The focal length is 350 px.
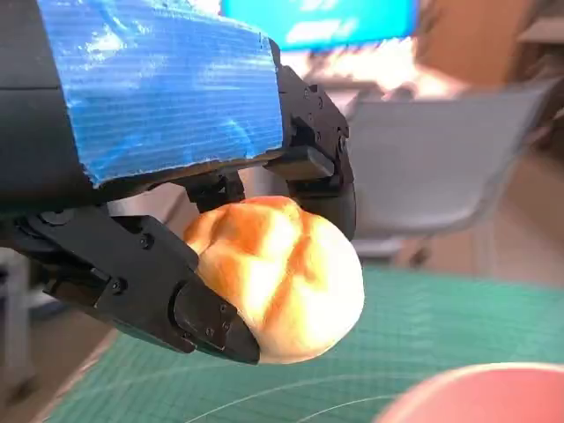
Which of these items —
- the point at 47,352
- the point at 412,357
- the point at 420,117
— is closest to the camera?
the point at 412,357

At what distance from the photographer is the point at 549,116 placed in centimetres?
226.8

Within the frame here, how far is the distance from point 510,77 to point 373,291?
272.8 centimetres

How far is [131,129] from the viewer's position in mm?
62

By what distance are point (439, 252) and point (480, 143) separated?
31.81 inches

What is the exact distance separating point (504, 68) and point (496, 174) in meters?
2.079

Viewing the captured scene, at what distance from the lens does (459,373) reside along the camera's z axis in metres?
0.154

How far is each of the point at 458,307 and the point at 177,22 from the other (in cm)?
35.5

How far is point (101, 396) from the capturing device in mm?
258

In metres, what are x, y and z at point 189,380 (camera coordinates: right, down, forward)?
(-0.071, 0.131, 0.269)

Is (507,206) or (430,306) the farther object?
(507,206)

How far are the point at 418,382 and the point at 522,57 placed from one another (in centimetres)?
284.2

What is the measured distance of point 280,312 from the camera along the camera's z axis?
0.105 metres

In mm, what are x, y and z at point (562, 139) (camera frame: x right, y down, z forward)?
(1784, -470, 2167)

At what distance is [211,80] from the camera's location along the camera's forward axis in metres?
0.074

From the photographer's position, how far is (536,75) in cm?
230.3

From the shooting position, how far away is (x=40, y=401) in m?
0.890

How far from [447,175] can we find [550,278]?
934 millimetres

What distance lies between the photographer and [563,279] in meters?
1.327

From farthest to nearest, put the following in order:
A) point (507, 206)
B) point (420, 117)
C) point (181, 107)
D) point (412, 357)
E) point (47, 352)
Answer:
1. point (507, 206)
2. point (47, 352)
3. point (420, 117)
4. point (412, 357)
5. point (181, 107)

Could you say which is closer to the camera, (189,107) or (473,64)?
(189,107)

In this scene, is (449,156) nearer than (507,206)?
Yes

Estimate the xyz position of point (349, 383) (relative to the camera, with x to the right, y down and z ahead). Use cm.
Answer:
(5.3, 13.1, 26.5)
